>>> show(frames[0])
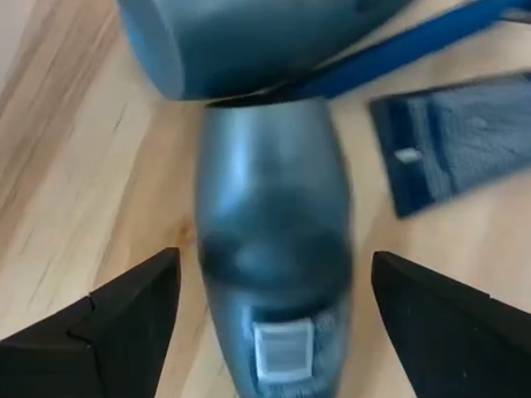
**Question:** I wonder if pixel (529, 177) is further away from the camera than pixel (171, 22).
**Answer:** yep

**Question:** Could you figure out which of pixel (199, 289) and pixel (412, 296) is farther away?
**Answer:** pixel (199, 289)

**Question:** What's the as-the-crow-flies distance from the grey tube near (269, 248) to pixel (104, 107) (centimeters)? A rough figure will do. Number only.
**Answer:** 7

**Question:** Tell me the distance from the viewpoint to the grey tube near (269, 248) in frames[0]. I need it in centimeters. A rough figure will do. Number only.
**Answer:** 10

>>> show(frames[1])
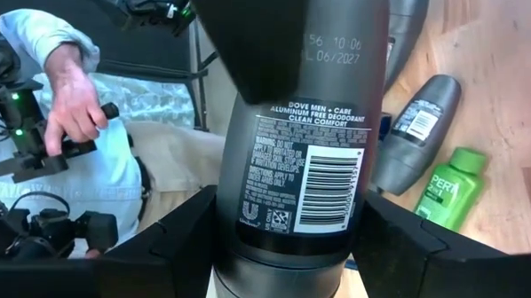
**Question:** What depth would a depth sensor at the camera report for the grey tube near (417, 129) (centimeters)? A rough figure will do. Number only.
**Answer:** 25

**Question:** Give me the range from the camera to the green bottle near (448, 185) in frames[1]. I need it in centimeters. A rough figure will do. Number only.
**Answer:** 24

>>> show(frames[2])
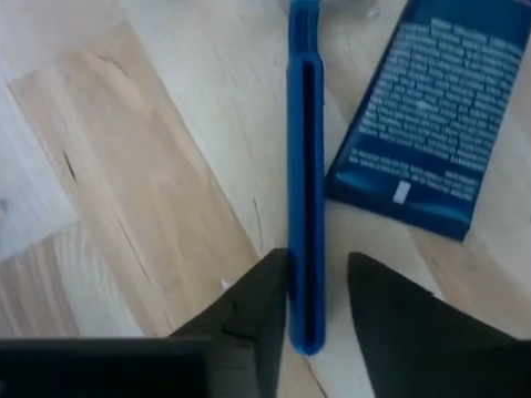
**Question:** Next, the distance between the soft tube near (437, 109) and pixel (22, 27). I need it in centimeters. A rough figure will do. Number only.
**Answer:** 14

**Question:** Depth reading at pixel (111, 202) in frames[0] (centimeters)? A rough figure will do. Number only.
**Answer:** 12

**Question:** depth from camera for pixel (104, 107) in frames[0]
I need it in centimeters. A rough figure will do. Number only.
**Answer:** 12

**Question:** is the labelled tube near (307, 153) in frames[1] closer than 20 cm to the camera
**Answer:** yep

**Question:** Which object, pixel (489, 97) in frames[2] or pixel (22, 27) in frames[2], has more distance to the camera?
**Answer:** pixel (22, 27) in frames[2]

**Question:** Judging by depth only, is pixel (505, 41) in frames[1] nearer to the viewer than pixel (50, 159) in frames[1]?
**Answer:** yep

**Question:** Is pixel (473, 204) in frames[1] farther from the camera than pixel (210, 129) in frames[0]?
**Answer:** yep

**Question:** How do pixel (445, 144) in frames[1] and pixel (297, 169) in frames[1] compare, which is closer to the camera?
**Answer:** pixel (297, 169) in frames[1]

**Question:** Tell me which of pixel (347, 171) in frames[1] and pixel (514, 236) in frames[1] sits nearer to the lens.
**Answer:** pixel (347, 171) in frames[1]

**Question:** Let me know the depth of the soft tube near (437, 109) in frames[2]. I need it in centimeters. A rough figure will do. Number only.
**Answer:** 10

